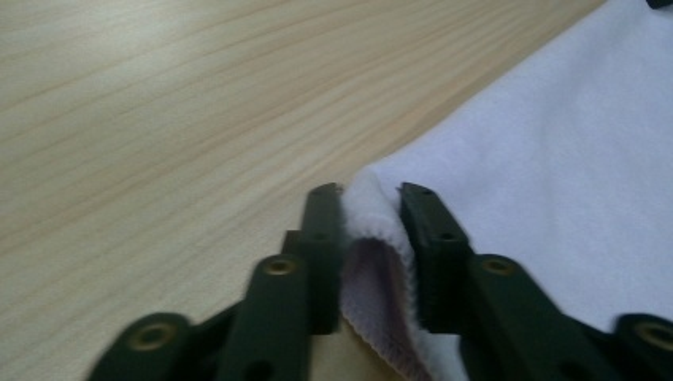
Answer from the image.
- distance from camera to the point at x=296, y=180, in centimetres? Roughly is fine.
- Approx. 12 cm
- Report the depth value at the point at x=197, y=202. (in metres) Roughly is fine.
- Approx. 0.11 m
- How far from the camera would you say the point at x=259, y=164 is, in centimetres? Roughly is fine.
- Approx. 12 cm
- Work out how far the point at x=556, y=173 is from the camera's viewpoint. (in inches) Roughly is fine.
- Approx. 6 in
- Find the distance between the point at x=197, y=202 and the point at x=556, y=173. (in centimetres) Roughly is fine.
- Approx. 14 cm
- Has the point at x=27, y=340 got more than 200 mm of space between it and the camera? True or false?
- False
